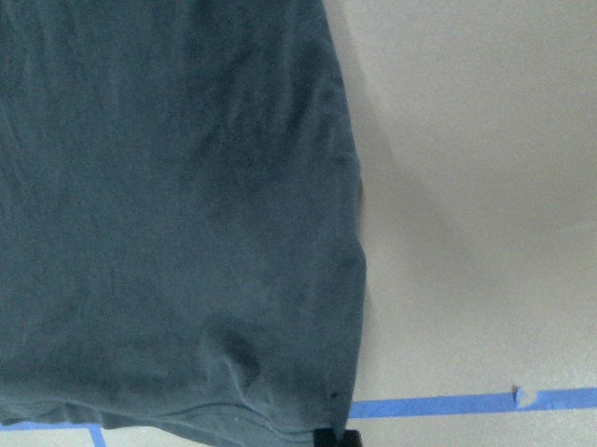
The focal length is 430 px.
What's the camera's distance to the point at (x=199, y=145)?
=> 22.4 cm
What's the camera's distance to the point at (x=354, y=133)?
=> 20.1 cm
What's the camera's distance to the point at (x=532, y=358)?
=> 19.8 cm
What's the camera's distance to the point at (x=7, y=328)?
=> 29.0 cm
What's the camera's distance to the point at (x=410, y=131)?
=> 19.4 cm
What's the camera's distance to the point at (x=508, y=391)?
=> 20.4 cm
